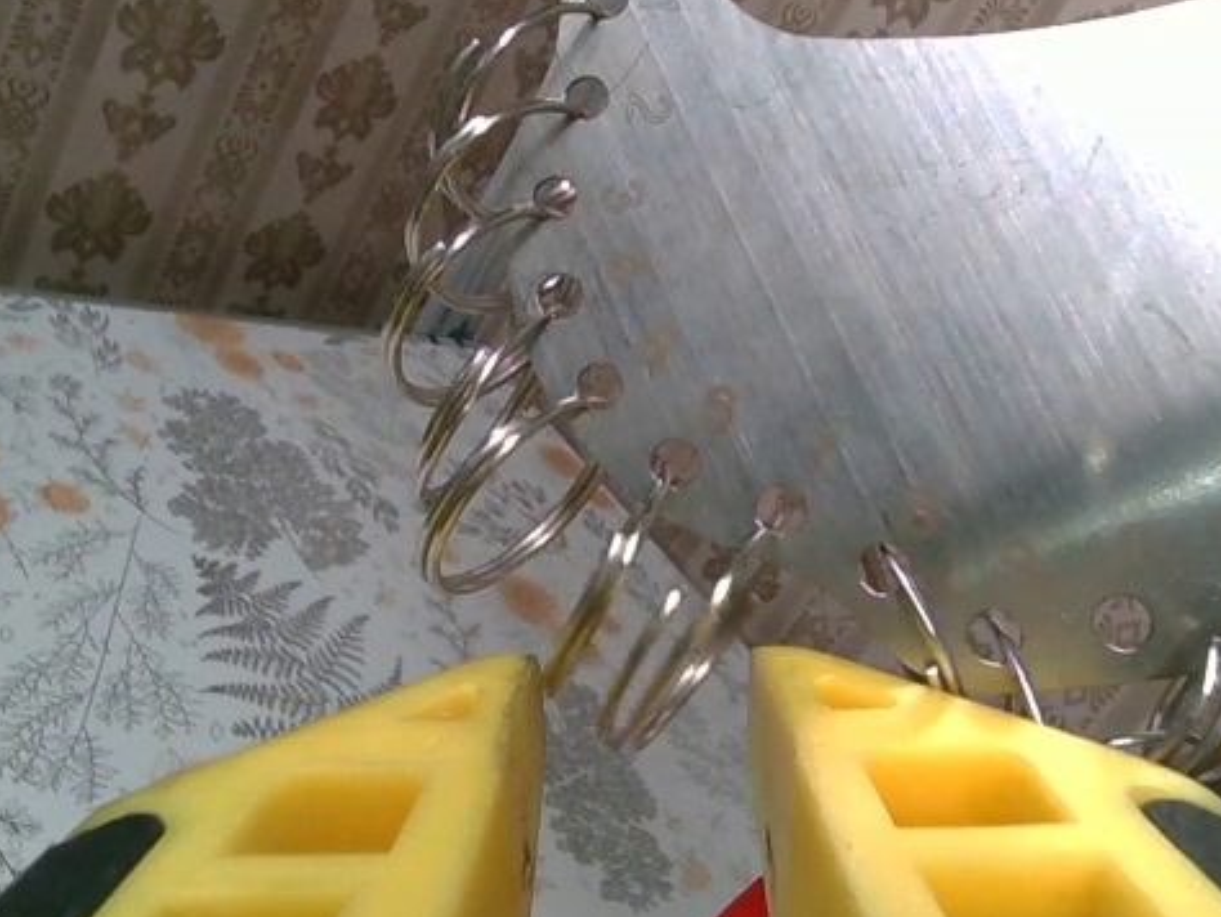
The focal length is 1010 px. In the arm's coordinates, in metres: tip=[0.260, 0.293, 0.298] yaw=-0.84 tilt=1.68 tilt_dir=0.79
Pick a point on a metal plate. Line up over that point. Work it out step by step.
Metal plate: pixel (1078, 315)
Where the gripper would land: (648, 696)
Gap right in the image ≈ 0.012 m
Gap up in the image ≈ -0.001 m
Image right, in the arm's axes = (cos(yaw), sin(yaw)) = (cos(-0.84), sin(-0.84)) = (0.667, -0.745)
Image up, in the arm's axes = (-sin(yaw), cos(yaw)) = (0.745, 0.667)
Move = gap right · image right + gap up · image up = 0.012 · (0.667, -0.745) + (-0.001) · (0.745, 0.667) = (0.007, -0.010) m
New position = tip + move = (0.260, 0.293) + (0.007, -0.010) = (0.267, 0.283) m
Length of the move = √(0.007² + (-0.010)²) = 0.012 m
Lined up before the move (within 0.02 m)? 0.012 < 0.02, so yes
